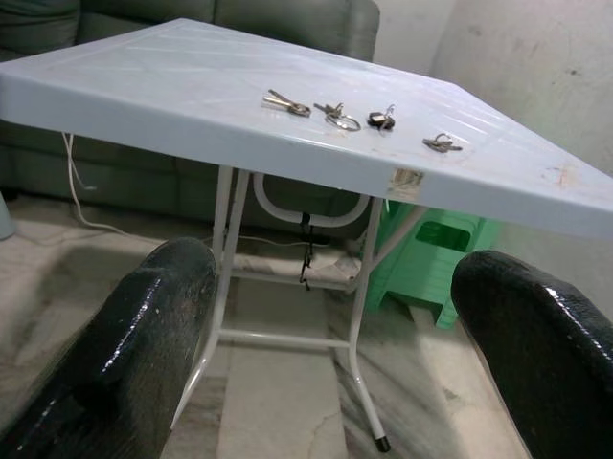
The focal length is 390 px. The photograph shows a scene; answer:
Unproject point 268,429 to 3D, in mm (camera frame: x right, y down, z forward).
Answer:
(-95, 448, 858)

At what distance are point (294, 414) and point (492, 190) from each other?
72.4cm

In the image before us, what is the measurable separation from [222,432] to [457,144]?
74.6 cm

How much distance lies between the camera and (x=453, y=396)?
1.060 metres

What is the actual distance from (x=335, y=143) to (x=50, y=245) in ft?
3.682

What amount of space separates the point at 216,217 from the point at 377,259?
0.389 meters

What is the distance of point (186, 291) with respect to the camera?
7.9cm

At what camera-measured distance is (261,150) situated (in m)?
0.358

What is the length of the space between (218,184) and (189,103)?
1.200ft

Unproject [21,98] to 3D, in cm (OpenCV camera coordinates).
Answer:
(-24.0, -10.9, 31.8)

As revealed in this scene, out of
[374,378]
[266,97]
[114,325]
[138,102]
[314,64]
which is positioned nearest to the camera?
[114,325]

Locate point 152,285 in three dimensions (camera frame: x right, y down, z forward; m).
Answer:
(-0.029, 0.010, 0.071)

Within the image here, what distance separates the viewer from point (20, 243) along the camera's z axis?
112.1cm

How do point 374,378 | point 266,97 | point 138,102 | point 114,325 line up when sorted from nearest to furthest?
1. point 114,325
2. point 138,102
3. point 266,97
4. point 374,378

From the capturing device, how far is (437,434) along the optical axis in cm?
95.1

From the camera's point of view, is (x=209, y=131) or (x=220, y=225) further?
(x=220, y=225)

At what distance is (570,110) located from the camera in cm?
104.7

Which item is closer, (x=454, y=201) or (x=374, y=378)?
(x=454, y=201)

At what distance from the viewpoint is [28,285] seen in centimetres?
101.3

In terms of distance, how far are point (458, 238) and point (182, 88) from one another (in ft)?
3.174

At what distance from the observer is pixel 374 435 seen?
2.887 ft

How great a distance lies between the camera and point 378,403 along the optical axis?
983 mm
